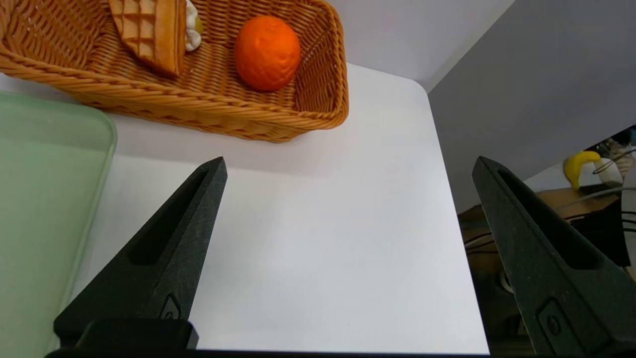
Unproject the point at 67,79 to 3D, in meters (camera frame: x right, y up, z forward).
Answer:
(-0.190, 0.076, 0.239)

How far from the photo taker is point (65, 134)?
30.0cm

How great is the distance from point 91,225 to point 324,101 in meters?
0.25

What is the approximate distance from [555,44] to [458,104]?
18.4cm

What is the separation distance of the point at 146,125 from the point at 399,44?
35.3cm

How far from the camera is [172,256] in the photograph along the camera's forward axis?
0.07 meters

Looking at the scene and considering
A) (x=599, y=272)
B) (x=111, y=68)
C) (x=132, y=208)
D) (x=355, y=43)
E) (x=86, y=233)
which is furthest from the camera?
(x=355, y=43)

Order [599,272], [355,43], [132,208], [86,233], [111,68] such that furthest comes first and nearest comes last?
[355,43] → [111,68] → [132,208] → [86,233] → [599,272]

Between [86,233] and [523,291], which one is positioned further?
[86,233]

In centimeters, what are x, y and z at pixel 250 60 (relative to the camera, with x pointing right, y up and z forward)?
(-7.5, 12.8, 34.0)

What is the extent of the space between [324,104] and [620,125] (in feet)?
1.96

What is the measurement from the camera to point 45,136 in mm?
294

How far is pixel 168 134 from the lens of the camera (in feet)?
1.11

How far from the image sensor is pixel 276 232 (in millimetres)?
330

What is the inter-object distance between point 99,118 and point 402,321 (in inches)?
14.37

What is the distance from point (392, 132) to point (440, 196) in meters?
0.11

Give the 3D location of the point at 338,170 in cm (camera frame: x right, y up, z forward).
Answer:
(2.2, 1.3, 39.3)

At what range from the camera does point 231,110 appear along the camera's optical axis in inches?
10.89

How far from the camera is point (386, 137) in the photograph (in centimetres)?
44.7

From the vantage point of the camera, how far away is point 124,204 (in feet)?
0.96

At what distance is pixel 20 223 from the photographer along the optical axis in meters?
0.26

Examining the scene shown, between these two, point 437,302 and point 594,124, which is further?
point 594,124

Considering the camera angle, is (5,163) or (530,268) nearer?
(530,268)
